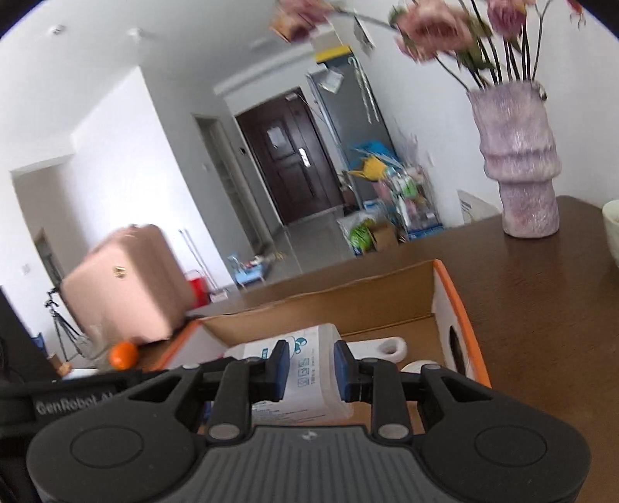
Query: Say which is more distant from the camera: the orange @ (123, 355) or the brown desk @ (542, 310).
Result: The orange
Query: Which is nearer to us in this shot, pixel (219, 230) or pixel (262, 308)?
Result: Pixel (262, 308)
Query: Compare the depth of pixel (122, 225) and pixel (450, 200); which is closer to the camera?
Result: Pixel (450, 200)
Query: Give me the depth of pixel (176, 94). No need to be exact.
Result: ~2.6 m
